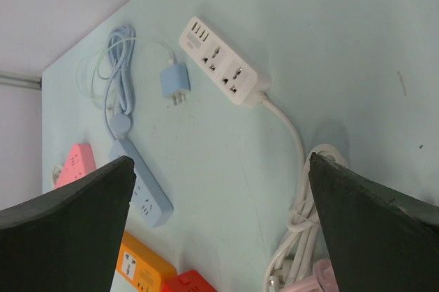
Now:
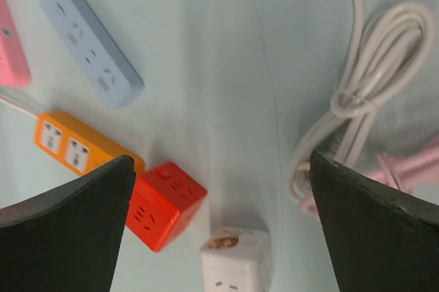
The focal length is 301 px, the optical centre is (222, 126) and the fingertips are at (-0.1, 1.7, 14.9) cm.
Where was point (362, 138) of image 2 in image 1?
[309, 250]
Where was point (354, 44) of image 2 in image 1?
[298, 177]
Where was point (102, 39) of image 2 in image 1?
[145, 178]
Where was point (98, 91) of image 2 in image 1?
[143, 215]
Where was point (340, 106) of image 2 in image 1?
[293, 223]
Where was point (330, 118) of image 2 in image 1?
[289, 233]
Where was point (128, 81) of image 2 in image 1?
[160, 207]
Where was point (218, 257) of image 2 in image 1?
out of view
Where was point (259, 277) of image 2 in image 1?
out of view
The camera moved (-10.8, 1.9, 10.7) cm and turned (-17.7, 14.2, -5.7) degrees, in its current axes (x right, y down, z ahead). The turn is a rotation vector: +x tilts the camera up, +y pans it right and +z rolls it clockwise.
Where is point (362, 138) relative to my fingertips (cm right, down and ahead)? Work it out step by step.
In image 1: (309, 250)
Lens distortion: small
With the camera's turn undone = (309, 250) rotated by (17.7, -14.2, 5.7) degrees = (221, 152)
Parallax in x = 221 - 362 = -141 px
Pixels from centre = 221 - 222 = -1 px
Depth = (focal length × move right - pixels from centre × move ahead) / parallax = (301 × (-10.8) - (-1) × 10.7) / (-141) = (-3250.8 - (-10.7)) / (-141) = -3240.1 / (-141) = 23.0 cm
Right of the camera = (x - centre x) × depth / focal length = (362 - 222) × 23.0 / 301 = 10.7 cm
Down from the camera = (y - centre y) × depth / focal length = (138 - 126) × 23.0 / 301 = 0.9 cm
From the fingertips = (right, down, depth) - fingertips = (10.7, 0.9, 23.0) - (-0.1, 1.7, 14.9) = (10.8, -0.8, 8.1) cm
Between the fingers? no
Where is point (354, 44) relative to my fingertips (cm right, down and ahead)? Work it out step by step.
In image 1: (298, 177)
Lens distortion: small
With the camera's turn undone = (298, 177) rotated by (17.7, -14.2, 5.7) degrees = (221, 86)
Parallax in x = 221 - 354 = -133 px
Pixels from centre = 221 - 222 = -1 px
Depth = (focal length × move right - pixels from centre × move ahead) / parallax = (301 × (-10.8) - (-1) × 10.7) / (-133) = (-3250.8 - (-10.7)) / (-133) = -3240.1 / (-133) = 24.4 cm
Right of the camera = (x - centre x) × depth / focal length = (354 - 222) × 24.4 / 301 = 10.7 cm
Down from the camera = (y - centre y) × depth / focal length = (44 - 126) × 24.4 / 301 = -6.6 cm
From the fingertips = (right, down, depth) - fingertips = (10.7, -6.6, 24.4) - (-0.1, 1.7, 14.9) = (10.8, -8.3, 9.5) cm
Between the fingers? no
